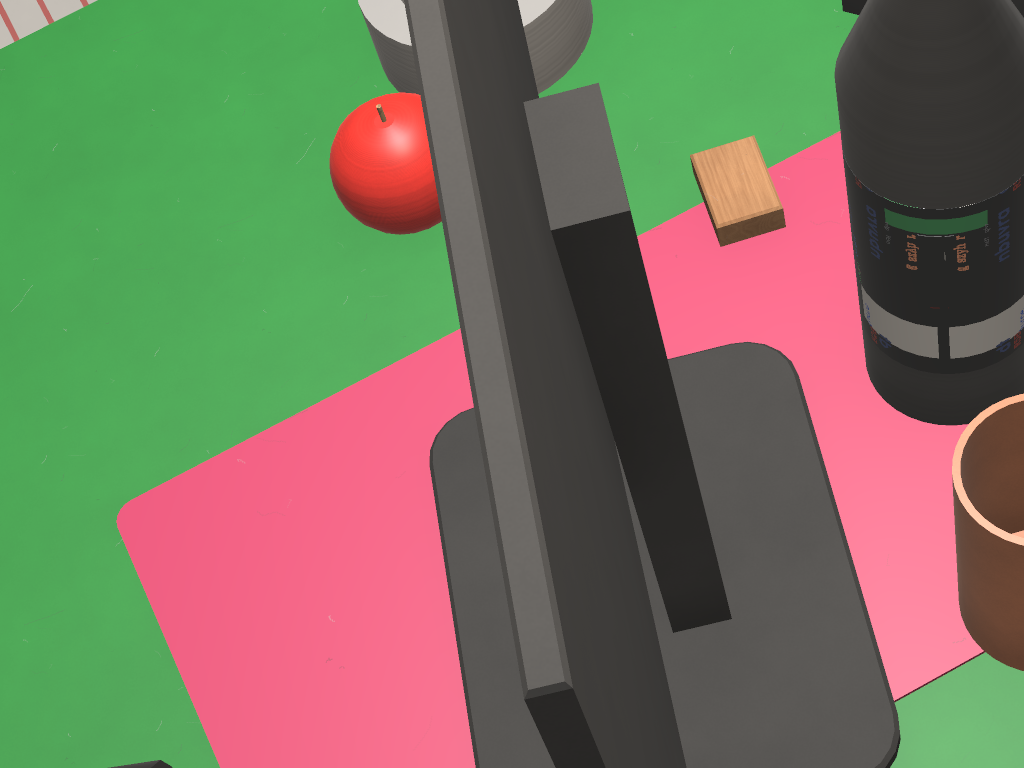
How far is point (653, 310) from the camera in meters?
0.659

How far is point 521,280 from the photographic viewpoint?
443 millimetres

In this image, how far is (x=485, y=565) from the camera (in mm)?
873

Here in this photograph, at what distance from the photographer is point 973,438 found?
0.759 m

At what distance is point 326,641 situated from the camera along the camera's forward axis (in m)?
0.880

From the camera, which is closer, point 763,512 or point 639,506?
point 639,506

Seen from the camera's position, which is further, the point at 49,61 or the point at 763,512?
the point at 49,61

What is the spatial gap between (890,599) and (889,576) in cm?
1.1

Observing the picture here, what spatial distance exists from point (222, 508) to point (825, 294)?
0.294 m

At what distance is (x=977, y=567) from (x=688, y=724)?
0.441ft

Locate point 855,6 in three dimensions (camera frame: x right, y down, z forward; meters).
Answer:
(0.173, -0.190, 1.017)

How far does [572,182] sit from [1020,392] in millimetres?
324

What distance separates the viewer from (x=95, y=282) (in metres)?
1.028

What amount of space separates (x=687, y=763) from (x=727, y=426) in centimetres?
15.9

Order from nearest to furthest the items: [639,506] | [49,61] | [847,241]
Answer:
[639,506]
[847,241]
[49,61]

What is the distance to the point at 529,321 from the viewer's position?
1.430 feet

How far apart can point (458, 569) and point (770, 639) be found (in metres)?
0.140

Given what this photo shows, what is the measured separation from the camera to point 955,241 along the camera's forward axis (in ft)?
2.529

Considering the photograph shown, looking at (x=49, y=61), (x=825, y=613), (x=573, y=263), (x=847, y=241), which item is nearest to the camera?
(x=573, y=263)

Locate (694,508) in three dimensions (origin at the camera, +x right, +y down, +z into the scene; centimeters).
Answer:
(6.9, 4.7, 76.1)

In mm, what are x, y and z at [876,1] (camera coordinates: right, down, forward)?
(129, -136, 717)

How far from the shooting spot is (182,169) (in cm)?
106.0

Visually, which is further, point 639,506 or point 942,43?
point 639,506
